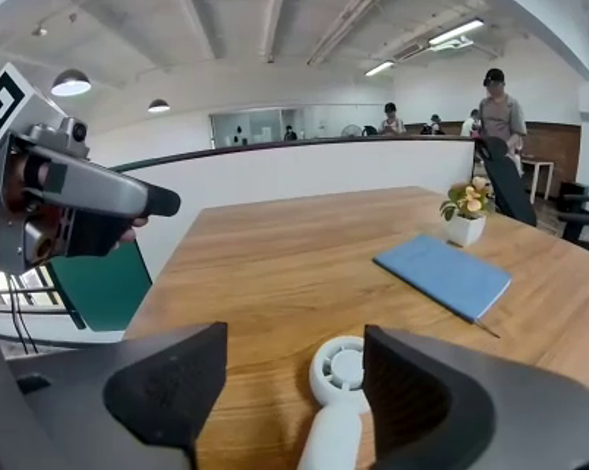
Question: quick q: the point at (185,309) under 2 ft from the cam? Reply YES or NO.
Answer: YES

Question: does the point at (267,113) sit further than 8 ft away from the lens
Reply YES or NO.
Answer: YES

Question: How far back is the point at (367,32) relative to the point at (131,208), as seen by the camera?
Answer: 11.5 ft

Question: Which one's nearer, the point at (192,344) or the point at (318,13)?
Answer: the point at (192,344)

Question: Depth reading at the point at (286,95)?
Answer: 17.3 ft

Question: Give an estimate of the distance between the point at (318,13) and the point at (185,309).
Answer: 17.1 ft

